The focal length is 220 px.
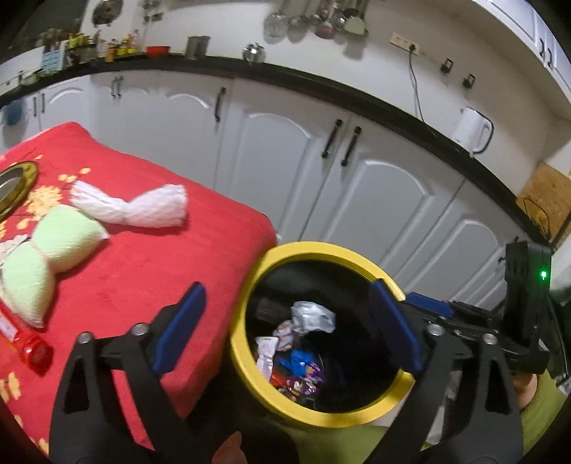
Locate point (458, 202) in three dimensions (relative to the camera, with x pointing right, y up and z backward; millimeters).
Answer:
(542, 77, -529)

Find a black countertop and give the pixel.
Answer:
[321,80]

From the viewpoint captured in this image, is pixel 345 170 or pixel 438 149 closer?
pixel 438 149

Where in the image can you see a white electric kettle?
[470, 130]

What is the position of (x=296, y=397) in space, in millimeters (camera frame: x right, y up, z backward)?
(22, -334, -336)

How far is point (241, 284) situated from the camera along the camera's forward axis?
21.3 centimetres

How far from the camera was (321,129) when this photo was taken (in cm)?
59.0

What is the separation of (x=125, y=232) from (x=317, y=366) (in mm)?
439

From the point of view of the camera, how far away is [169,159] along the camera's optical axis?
0.856 meters

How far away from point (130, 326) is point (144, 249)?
0.259ft

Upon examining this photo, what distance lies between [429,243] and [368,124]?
44.3cm

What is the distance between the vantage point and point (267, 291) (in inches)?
13.43

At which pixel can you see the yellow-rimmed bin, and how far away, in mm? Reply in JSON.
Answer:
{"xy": [314, 250], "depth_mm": 339}

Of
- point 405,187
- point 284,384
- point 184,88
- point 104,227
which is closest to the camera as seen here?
point 104,227

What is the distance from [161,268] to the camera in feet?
0.566

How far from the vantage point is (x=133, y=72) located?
66.6 cm

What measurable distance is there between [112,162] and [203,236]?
21.7 centimetres

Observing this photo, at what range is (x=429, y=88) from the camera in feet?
2.480

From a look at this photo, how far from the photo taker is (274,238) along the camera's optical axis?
32.2 cm

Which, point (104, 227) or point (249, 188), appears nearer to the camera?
point (104, 227)
